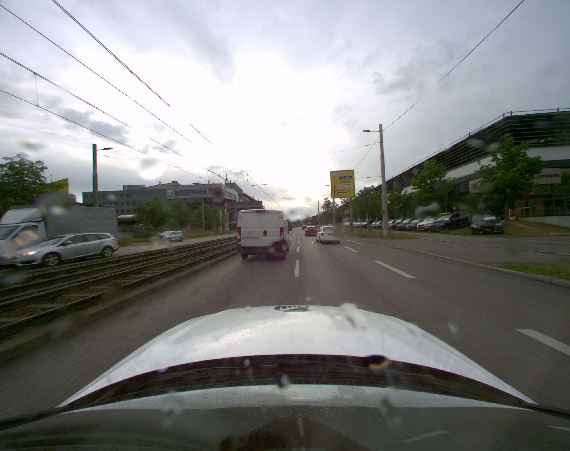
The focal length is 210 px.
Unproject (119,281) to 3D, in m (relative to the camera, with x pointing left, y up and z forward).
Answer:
(5.01, -1.68, 6.29)

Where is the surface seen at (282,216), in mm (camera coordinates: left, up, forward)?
(272, 296, 8603)

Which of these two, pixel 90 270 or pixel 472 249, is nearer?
pixel 90 270

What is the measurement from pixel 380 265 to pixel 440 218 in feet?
61.9

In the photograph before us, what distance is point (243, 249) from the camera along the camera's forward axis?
8.39 meters

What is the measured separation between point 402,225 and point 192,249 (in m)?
26.0

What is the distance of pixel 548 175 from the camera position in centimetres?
2521

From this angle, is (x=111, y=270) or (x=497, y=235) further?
(x=497, y=235)

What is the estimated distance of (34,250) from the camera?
30.9 feet

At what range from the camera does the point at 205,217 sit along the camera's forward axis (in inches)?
2133

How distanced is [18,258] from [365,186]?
26.7m

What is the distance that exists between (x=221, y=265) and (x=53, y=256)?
8.25 m

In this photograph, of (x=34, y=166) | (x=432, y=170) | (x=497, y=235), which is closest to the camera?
(x=497, y=235)

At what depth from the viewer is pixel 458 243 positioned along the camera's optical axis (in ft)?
41.8

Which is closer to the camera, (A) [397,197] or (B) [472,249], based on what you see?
(B) [472,249]

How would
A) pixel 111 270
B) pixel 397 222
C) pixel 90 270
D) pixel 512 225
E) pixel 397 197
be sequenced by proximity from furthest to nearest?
pixel 397 197 > pixel 397 222 > pixel 512 225 > pixel 90 270 > pixel 111 270

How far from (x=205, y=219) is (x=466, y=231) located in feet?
168

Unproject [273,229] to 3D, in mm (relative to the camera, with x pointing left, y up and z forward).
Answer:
(606, -212, 8398)

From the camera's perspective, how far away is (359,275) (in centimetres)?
640

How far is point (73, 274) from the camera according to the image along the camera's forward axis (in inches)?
274

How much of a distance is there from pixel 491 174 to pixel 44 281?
95.0ft

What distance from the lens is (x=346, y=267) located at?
762 cm

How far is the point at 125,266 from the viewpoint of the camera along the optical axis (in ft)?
29.7
